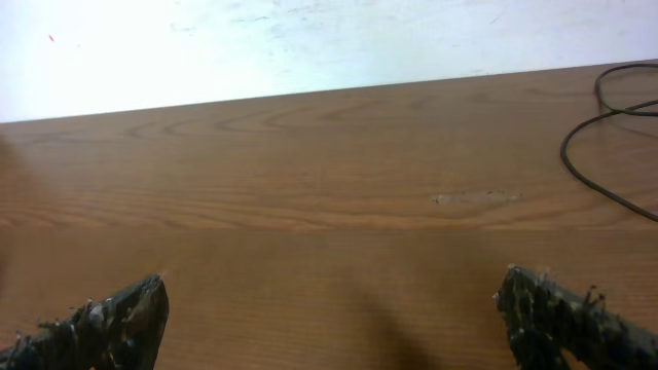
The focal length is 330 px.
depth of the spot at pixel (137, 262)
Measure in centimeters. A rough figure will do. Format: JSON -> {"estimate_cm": 35}
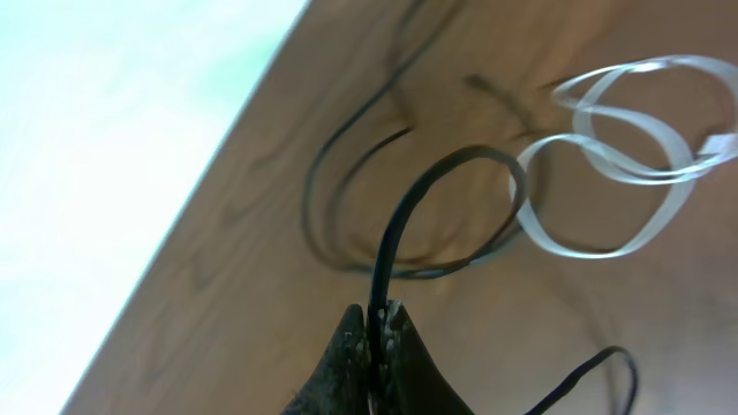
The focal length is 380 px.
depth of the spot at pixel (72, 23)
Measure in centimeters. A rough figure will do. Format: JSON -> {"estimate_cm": 31}
